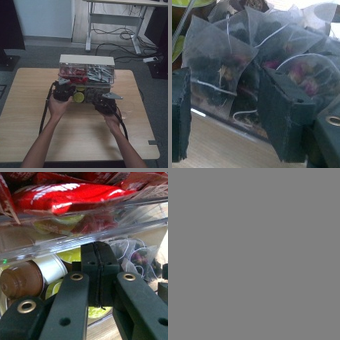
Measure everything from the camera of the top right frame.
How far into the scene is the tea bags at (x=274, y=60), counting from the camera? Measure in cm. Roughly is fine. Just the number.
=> 17
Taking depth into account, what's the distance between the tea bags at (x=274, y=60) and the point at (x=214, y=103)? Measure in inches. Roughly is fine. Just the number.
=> 2
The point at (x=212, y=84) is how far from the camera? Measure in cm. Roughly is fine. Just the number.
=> 14
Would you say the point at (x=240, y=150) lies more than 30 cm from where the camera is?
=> no
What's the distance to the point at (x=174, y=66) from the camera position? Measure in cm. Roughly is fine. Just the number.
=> 16
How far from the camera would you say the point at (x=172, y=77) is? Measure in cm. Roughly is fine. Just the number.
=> 9
